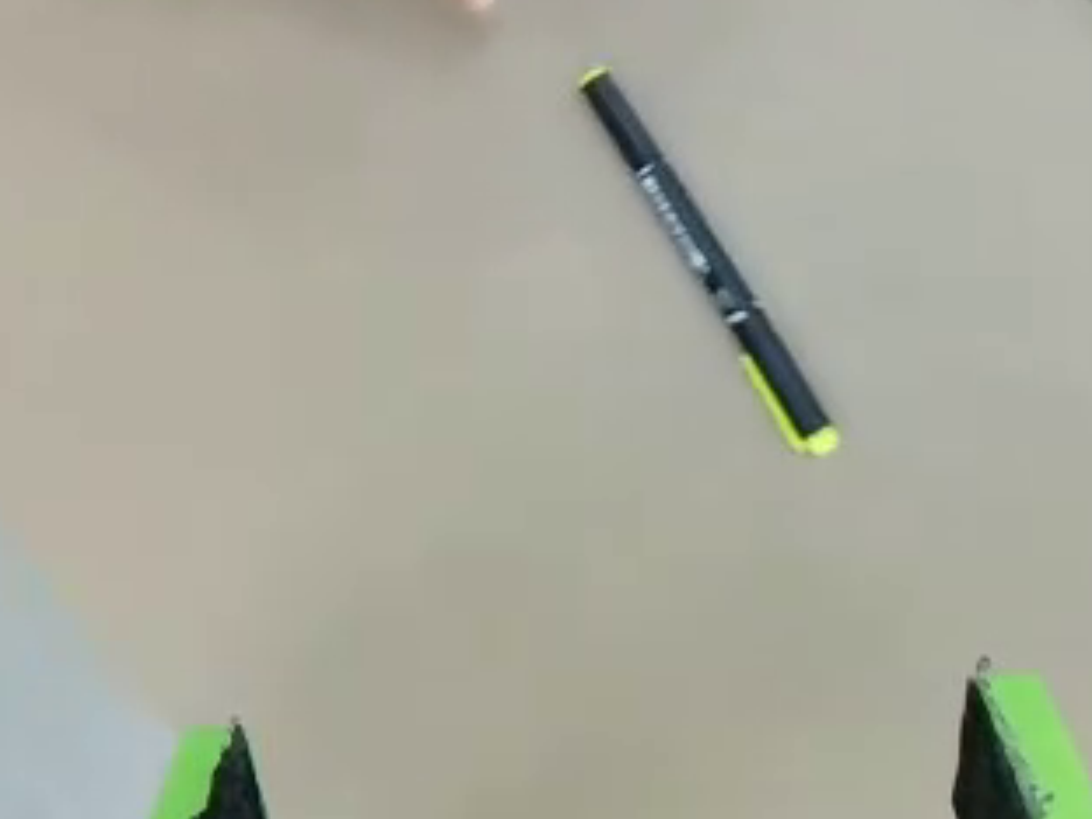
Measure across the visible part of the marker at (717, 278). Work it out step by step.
Real size ≈ 13.5 cm
Edges: (592, 70), (823, 454)
Apparent size = √((823 − 592)² + (454 − 70)²) = 448 px
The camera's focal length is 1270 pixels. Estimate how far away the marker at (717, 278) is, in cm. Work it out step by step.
Distance = focal length × real size ÷ apparent size = 1270 × 13.5 ÷ 448 = 38.3 cm
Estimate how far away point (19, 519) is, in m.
0.40
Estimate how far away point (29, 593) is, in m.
1.31
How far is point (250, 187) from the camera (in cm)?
39.3
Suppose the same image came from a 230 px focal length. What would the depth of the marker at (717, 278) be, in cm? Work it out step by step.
Distance = focal length × real size ÷ apparent size = 230 × 13.5 ÷ 448 = 6.9 cm
